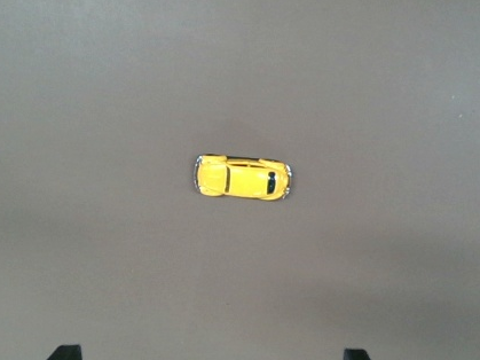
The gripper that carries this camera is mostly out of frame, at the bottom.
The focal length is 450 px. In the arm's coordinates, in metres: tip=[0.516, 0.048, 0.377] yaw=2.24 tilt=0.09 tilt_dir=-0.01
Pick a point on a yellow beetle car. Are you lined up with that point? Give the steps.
Yellow beetle car: pixel (234, 177)
Going straight down, the gripper lands at: (251, 192)
Gap right in the image ≈ -0.019 m
Gap up in the image ≈ 0.018 m
Image right, in the arm's axes = (cos(yaw), sin(yaw)) = (cos(2.24), sin(2.24)) = (-0.620, 0.784)
Image up, in the arm's axes = (-sin(yaw), cos(yaw)) = (-0.784, -0.620)
Move = gap right * image right + gap up * image up = -0.019 * (-0.620, 0.784) + 0.018 * (-0.784, -0.620) = (-0.002, -0.026) m
Goal = tip + move = (0.516, 0.048) + (-0.002, -0.026) = (0.514, 0.022) m
Distance to move = sqrt((-0.002)^2 + (-0.026)^2) = 0.026 m
Lined up (within 0.02 m)? 0.026 >= 0.02, so no
